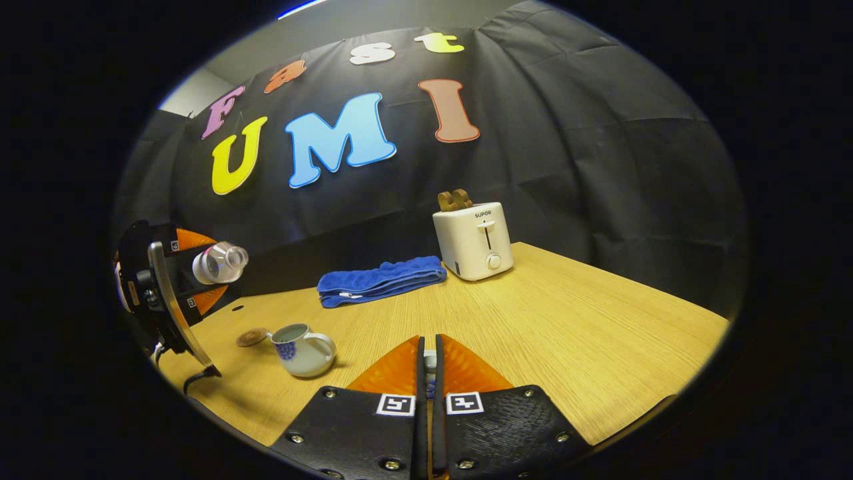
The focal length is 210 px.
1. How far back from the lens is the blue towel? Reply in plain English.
I'd say 501 mm.
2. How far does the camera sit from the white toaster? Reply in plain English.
Roughly 430 mm from the viewpoint.
